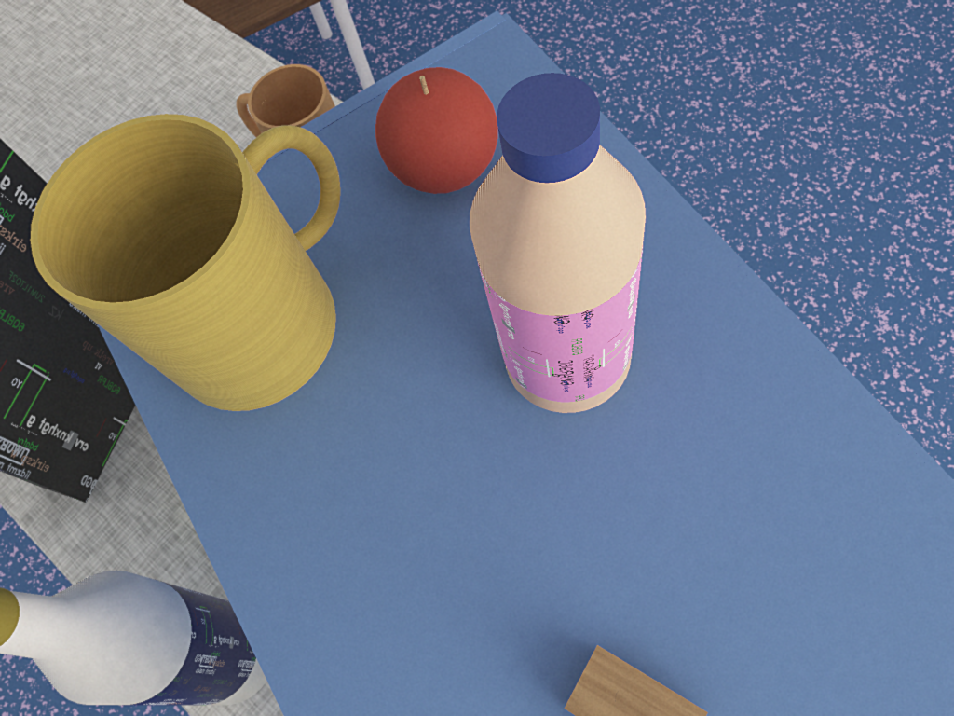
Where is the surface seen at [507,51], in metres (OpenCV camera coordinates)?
(0.018, -0.180, 0.474)

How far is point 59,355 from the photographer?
2.105ft

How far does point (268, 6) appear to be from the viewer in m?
1.474

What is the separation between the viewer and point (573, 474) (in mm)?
370

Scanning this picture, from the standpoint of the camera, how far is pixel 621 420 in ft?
1.235

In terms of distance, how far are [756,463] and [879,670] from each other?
3.69 inches

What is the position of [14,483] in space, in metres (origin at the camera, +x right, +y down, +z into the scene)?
(-0.422, 0.114, 0.736)

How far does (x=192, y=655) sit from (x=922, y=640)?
0.412 meters

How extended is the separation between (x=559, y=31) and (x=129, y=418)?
1570 mm

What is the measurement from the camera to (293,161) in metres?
0.463

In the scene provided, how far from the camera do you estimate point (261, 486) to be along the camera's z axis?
15.26 inches

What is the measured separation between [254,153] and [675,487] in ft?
0.768

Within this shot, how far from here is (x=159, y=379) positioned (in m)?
0.418

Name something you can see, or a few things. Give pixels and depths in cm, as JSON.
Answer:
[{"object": "mug", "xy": [166, 229], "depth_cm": 39.4}, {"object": "block", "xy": [623, 692], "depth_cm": 31.6}]

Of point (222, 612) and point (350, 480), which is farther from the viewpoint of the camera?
point (222, 612)

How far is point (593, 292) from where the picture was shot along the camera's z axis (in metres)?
0.275

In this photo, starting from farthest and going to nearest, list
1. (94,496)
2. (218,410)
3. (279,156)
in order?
(94,496), (279,156), (218,410)

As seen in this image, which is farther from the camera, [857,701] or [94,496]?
[94,496]
